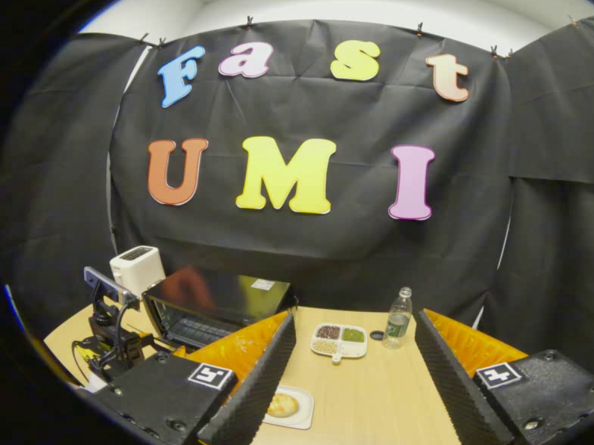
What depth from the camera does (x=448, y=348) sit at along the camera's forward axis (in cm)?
8.3

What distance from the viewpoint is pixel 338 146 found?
84.3 cm

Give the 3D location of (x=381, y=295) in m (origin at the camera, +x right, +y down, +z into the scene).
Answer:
(0.322, 0.329, 0.872)

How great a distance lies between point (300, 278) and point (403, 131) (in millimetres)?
754

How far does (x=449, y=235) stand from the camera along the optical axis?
794 millimetres

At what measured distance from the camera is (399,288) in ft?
2.808

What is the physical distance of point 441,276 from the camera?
817 mm

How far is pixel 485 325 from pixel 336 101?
1.254m

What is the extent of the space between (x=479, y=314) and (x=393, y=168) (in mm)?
857

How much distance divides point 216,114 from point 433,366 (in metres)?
1.038

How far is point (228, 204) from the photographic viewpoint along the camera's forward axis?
35.21 inches

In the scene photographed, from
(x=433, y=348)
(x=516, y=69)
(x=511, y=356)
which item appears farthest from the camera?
(x=516, y=69)

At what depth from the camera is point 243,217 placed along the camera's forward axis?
0.901m

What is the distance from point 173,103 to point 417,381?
1446 mm

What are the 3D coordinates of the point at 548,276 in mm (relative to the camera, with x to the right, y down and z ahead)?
(804, 214, 445)

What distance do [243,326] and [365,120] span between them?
2.782ft

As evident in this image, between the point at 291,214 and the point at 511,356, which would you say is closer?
the point at 511,356

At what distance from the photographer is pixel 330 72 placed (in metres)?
0.802

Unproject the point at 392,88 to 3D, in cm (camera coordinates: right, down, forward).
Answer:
(34.2, -61.0, 76.1)

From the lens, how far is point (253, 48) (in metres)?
0.801

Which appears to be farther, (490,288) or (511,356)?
(490,288)

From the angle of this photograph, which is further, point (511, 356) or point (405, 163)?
point (405, 163)

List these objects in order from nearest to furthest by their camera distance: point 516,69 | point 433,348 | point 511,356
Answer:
point 511,356, point 433,348, point 516,69
